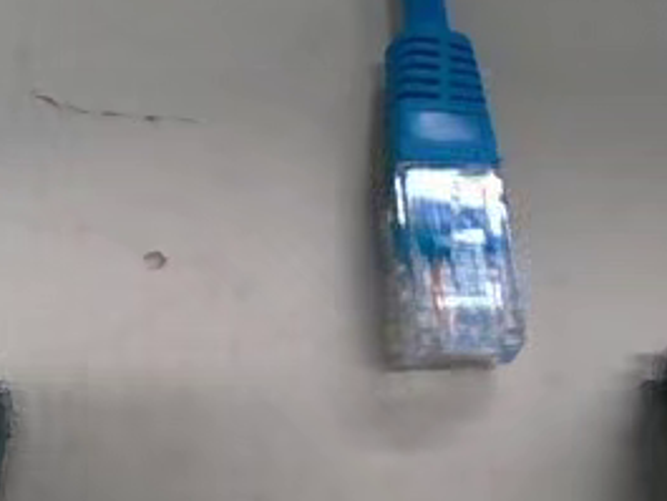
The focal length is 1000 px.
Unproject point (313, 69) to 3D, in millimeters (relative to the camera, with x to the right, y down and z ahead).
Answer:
(-3, -21, 121)

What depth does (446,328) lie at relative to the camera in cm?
10.2

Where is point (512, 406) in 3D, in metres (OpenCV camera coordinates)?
(0.018, 0.016, 0.101)

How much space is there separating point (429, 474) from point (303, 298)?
23 mm

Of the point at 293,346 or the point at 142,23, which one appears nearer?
the point at 293,346

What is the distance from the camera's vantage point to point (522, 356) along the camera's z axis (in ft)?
0.34

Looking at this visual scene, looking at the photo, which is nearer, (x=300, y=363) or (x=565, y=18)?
(x=300, y=363)

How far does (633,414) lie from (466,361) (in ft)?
0.06

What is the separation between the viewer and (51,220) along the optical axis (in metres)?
0.11

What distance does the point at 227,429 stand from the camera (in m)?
0.10

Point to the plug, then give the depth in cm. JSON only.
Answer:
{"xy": [451, 263], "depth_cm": 10.5}

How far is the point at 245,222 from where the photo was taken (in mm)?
111

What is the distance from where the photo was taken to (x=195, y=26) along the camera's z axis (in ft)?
0.41

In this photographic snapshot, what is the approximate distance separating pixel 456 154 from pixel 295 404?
0.106 ft

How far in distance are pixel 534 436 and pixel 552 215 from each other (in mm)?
25

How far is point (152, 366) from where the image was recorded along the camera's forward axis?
10.3cm

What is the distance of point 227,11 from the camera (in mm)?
126
